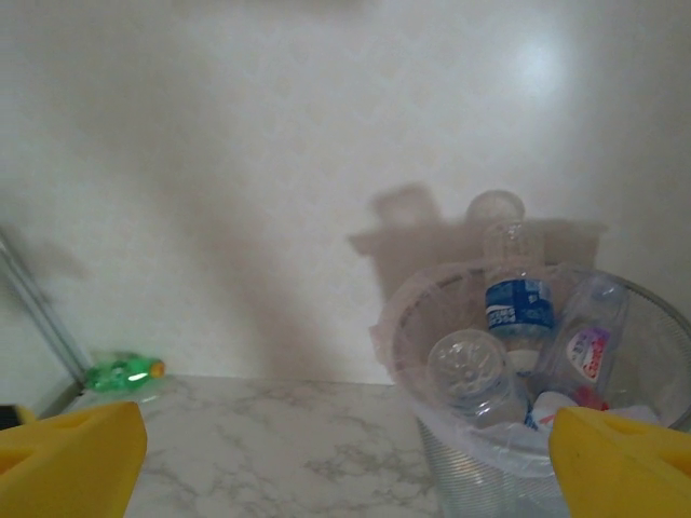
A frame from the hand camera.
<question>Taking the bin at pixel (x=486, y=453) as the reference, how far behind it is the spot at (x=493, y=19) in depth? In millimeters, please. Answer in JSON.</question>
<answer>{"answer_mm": 125}</answer>
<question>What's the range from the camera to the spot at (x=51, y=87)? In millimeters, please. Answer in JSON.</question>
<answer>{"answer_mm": 587}</answer>
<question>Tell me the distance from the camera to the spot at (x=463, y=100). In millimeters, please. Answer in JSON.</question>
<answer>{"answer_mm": 469}</answer>
